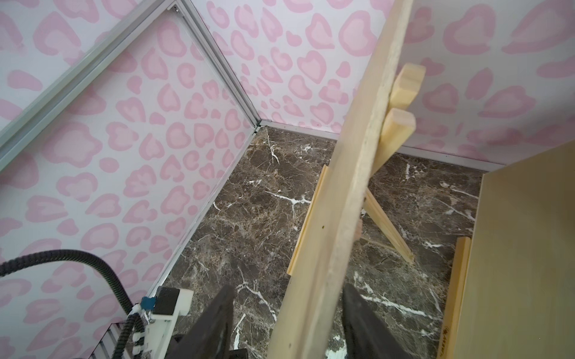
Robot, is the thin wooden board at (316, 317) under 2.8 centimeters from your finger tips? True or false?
True.
